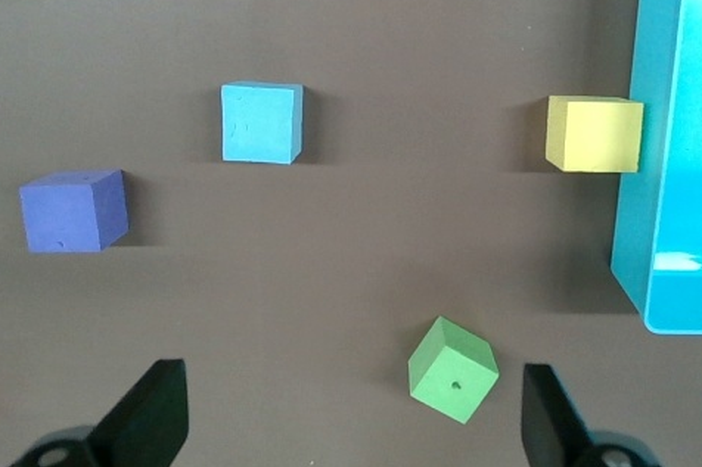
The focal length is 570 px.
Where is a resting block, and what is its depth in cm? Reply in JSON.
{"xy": [454, 371], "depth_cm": 52.2}
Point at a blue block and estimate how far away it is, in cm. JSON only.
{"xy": [74, 209], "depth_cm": 48.7}
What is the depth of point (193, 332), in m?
0.579
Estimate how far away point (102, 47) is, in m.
0.517
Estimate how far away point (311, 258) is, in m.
0.564
